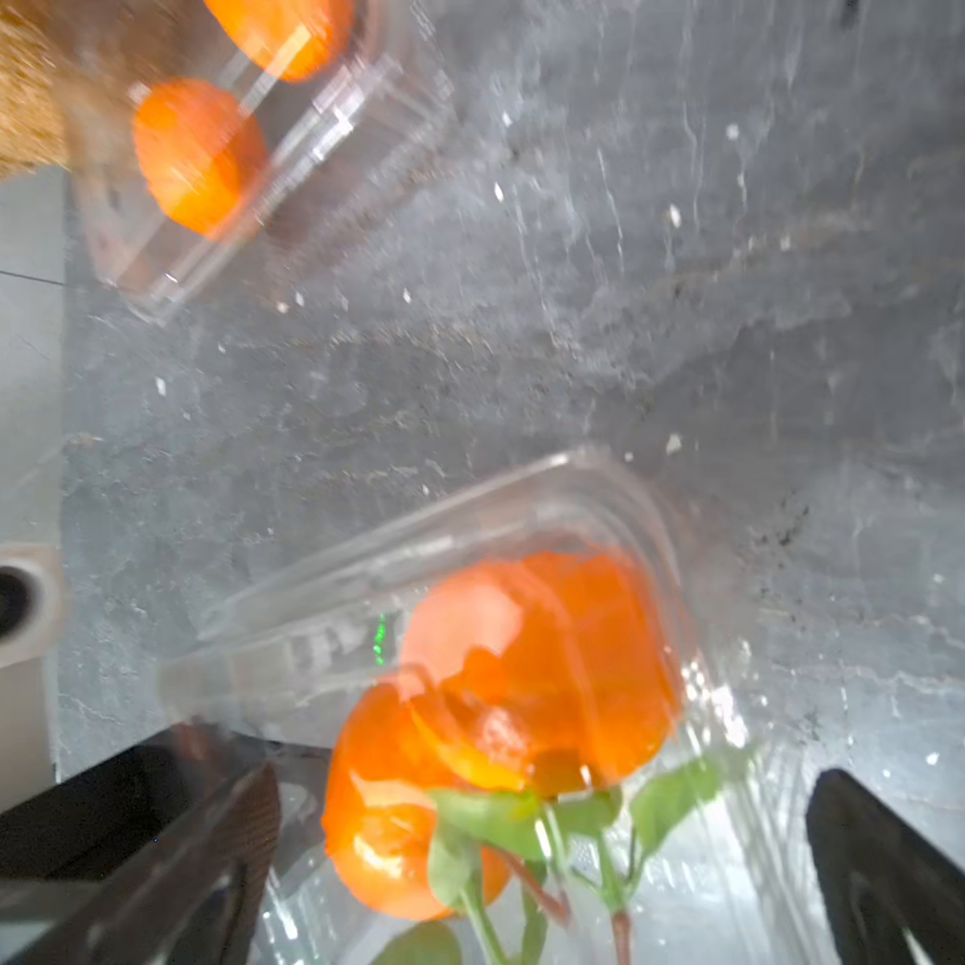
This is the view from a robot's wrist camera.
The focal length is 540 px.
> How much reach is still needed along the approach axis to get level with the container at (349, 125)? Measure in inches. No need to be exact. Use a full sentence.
Depth-wise, along the approach, the container at (349, 125) lies in front of the fingers by 9 inches.
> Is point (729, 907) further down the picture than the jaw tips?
Yes.
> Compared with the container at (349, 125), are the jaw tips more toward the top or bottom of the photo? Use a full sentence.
The jaw tips are closer to the bottom edge than the container at (349, 125).
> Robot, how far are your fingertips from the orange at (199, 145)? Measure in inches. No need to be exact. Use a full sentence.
From the end effector fingertips to the orange at (199, 145) it is 10 inches.
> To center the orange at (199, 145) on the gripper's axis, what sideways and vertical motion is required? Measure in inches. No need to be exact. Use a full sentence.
The sideways and vertical offset from the gripper's axis to the orange at (199, 145) is 6 inches to the left and 4 inches up.
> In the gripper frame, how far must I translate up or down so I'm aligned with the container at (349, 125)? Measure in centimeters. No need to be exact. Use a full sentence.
The gripper's vertical error to the container at (349, 125), expressed in its own frame, is 11 centimeters up.
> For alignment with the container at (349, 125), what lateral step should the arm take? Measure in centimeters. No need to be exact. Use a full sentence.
I need to move sideways to line up with the container at (349, 125), and the move is 9 centimeters to the left.
